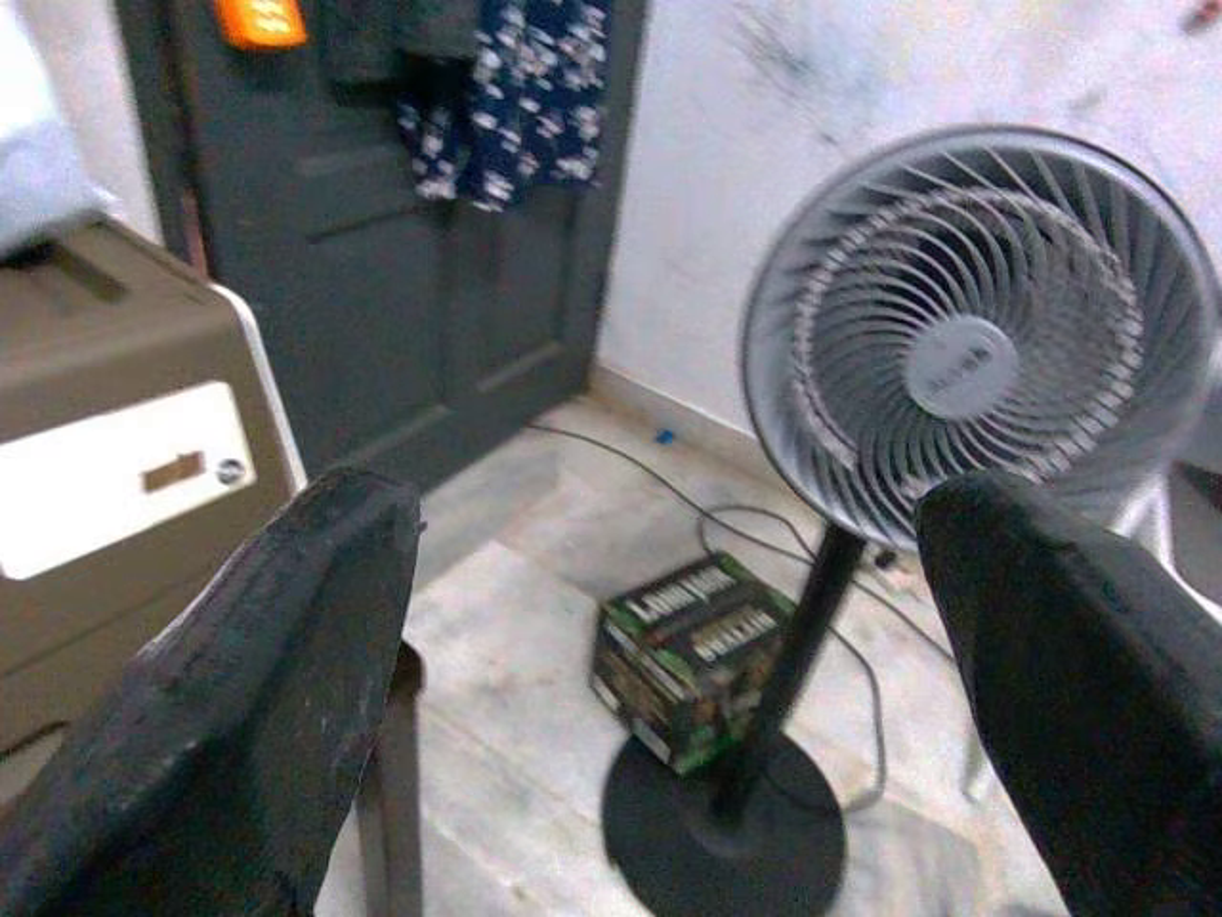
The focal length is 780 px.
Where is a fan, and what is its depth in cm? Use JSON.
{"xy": [984, 344], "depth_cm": 44.2}
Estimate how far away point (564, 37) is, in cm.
99.1
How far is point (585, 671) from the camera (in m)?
1.03
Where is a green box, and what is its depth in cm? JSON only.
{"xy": [692, 652], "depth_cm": 90.7}
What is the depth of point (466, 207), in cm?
106.4
